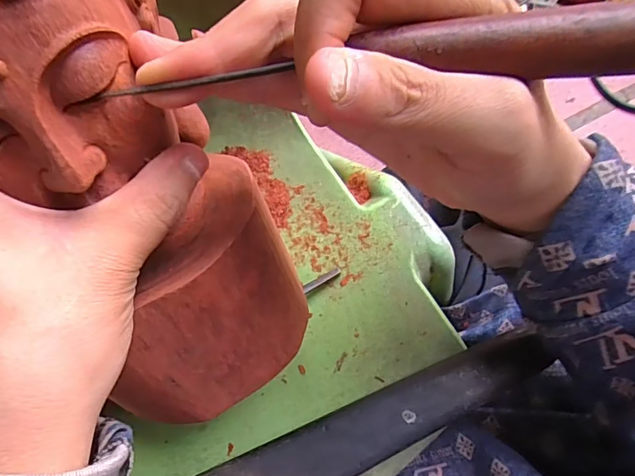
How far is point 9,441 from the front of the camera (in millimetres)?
130

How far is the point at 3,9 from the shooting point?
0.398 ft

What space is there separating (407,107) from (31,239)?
0.384 ft

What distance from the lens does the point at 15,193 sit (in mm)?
145

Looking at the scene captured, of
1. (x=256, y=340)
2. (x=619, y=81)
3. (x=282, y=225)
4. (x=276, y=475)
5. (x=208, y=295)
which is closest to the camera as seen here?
(x=208, y=295)

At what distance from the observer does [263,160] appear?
0.32m

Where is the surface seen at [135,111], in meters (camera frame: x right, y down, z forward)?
(-0.059, -0.041, 0.154)

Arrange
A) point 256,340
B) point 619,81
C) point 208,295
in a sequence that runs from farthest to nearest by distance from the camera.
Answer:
point 619,81 > point 256,340 > point 208,295

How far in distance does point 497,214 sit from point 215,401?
14.4cm

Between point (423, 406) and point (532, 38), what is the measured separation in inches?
6.98

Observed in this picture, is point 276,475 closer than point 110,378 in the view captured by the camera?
No

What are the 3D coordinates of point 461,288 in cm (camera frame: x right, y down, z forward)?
(9.9, 3.6, 32.6)

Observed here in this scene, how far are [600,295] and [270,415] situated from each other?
177 mm

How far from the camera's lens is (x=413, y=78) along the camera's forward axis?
125 mm

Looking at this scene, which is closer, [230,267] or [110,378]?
[110,378]

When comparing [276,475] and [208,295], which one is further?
[276,475]

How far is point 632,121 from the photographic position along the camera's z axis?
23.53 inches

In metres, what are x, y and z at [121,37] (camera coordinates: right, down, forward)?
(-0.061, -0.062, 0.148)

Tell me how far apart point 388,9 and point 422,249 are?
0.573 feet

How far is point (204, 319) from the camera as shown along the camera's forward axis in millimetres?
182

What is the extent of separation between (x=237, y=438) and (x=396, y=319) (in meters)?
0.11

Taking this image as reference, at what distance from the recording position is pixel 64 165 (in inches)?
5.47

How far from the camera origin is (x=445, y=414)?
23.7cm
